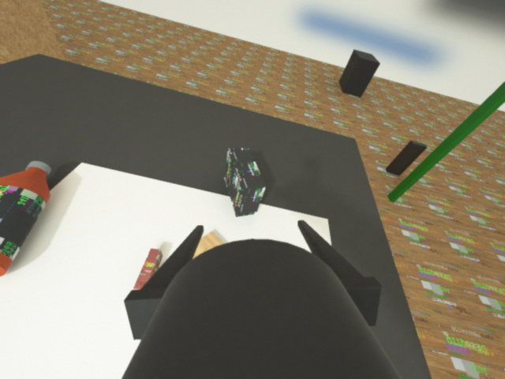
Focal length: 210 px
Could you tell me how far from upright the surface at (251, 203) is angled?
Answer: 0°
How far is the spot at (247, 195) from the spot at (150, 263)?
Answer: 19.1 centimeters
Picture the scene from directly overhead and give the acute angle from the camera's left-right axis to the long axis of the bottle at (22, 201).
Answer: 80°
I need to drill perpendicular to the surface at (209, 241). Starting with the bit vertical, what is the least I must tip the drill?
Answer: 0°
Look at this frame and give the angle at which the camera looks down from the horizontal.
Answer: 46°
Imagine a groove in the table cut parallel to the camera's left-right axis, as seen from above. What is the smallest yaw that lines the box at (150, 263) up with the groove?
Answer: 86°
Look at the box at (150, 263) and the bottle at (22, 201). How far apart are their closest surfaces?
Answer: 16.6 centimeters
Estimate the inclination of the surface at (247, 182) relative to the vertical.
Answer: 89°
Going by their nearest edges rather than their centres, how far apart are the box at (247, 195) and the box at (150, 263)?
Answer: 15.2 centimeters
